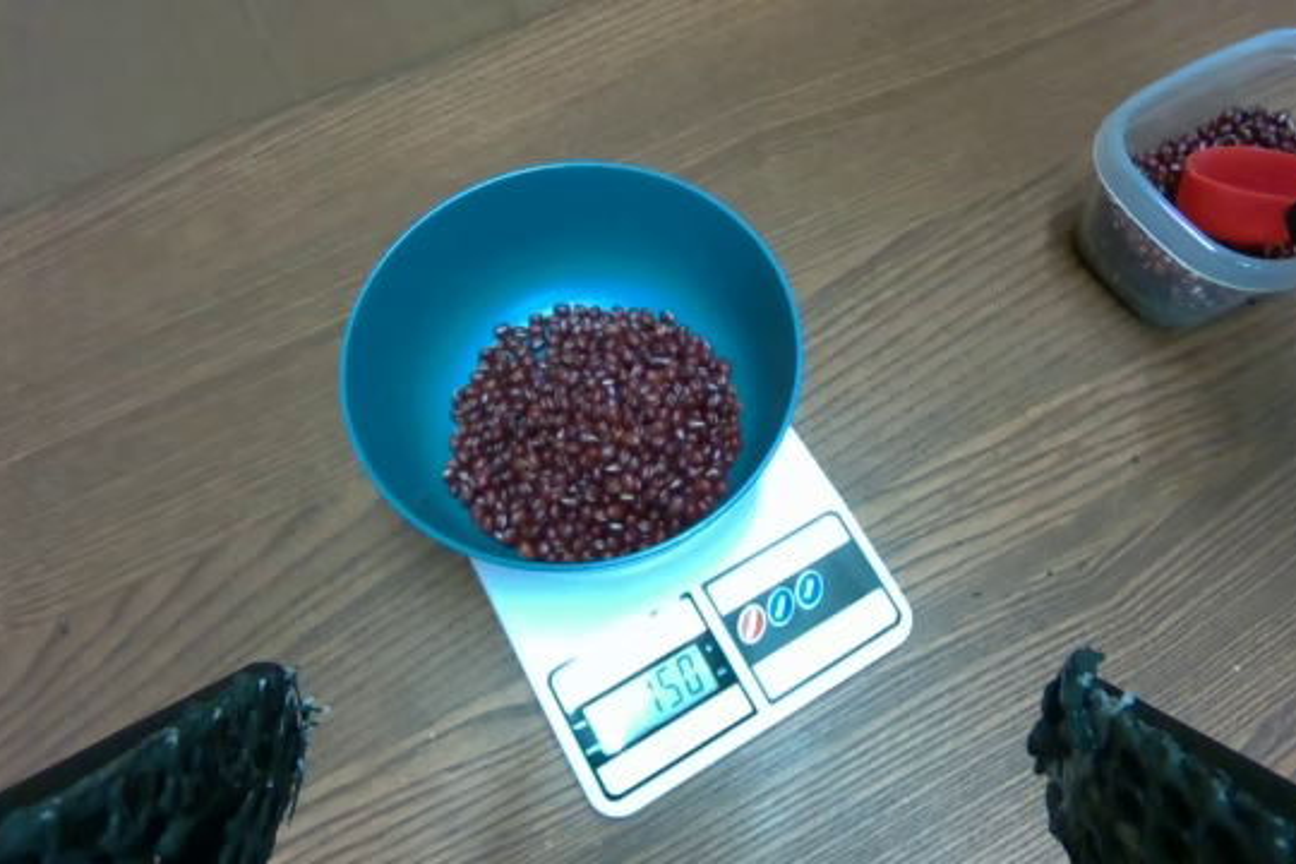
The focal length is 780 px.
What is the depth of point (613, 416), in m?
0.32
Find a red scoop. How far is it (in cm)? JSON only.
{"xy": [1242, 181], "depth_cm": 39.7}
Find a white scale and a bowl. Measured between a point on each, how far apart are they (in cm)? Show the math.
White scale: at (682, 646), depth: about 32.1 cm
Bowl: at (574, 231), depth: about 33.9 cm
Difference across the image: about 18.2 cm
Depth difference = 33.9 - 32.1 = 1.8 cm
Total distance = sqrt(difference across the image^2 + depth difference^2) = sqrt(18.2^2 + 1.8^2) = 18.3 cm
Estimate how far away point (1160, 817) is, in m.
0.08
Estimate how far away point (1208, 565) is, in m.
0.35
